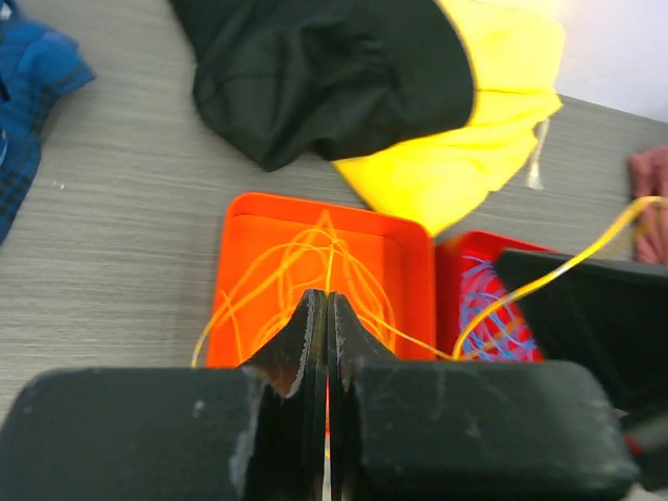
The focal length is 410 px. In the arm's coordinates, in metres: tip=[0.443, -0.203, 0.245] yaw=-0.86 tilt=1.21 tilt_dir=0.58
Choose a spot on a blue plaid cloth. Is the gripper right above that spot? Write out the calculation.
Blue plaid cloth: at (43, 68)
Where the gripper would land: (241, 350)
Offset right in the image ≈ -0.163 m
Offset up in the image ≈ 0.186 m
Image right, in the arm's axes = (cos(yaw), sin(yaw)) = (cos(-0.86), sin(-0.86)) = (0.652, -0.758)
Image up, in the arm's axes = (-sin(yaw), cos(yaw)) = (0.758, 0.652)
Move = offset right × image right + offset up × image up = -0.163 × (0.652, -0.758) + 0.186 × (0.758, 0.652) = (0.035, 0.245) m
Goal = tip + move = (0.443, -0.203) + (0.035, 0.245) = (0.478, 0.042) m
Distance to move = √(0.035² + 0.245²) = 0.247 m
Lined up (within 0.02 m)? 0.247 ≥ 0.02, so no
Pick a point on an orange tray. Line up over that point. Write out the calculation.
Orange tray: at (395, 247)
Where the gripper would land: (241, 350)
Offset right in the image ≈ 0.147 m
Offset up in the image ≈ 0.106 m
Image right, in the arm's axes = (cos(yaw), sin(yaw)) = (cos(-0.86), sin(-0.86)) = (0.652, -0.758)
Image up, in the arm's axes = (-sin(yaw), cos(yaw)) = (0.758, 0.652)
Move = offset right × image right + offset up × image up = 0.147 × (0.652, -0.758) + 0.106 × (0.758, 0.652) = (0.176, -0.042) m
Goal = tip + move = (0.443, -0.203) + (0.176, -0.042) = (0.619, -0.245) m
Distance to move = √(0.176² + (-0.042)²) = 0.181 m
Lined up before moving (within 0.02 m)? 0.181 ≥ 0.02, so no
